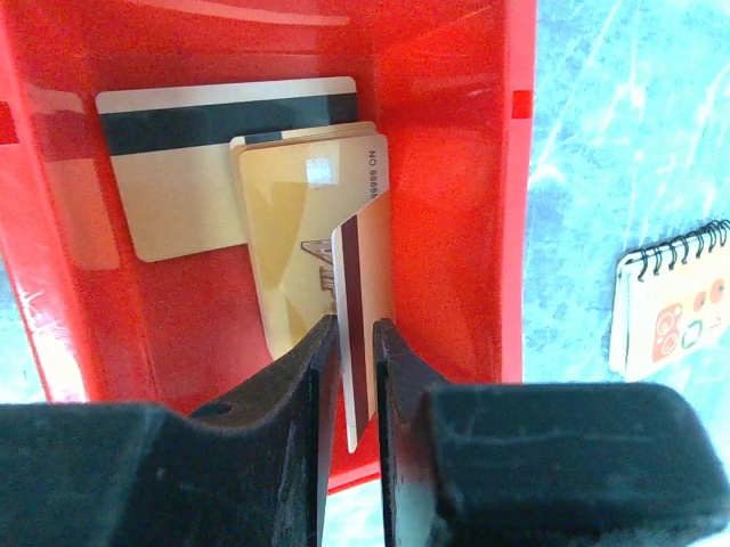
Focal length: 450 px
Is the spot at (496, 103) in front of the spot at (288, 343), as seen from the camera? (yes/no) yes
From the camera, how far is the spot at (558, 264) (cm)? 24.3 centimeters
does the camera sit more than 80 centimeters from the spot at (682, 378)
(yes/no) no
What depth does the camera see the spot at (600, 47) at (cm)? 21.8 centimeters
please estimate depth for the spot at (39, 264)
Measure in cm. 8.6 centimeters
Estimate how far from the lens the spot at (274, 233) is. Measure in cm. 16.1 centimeters
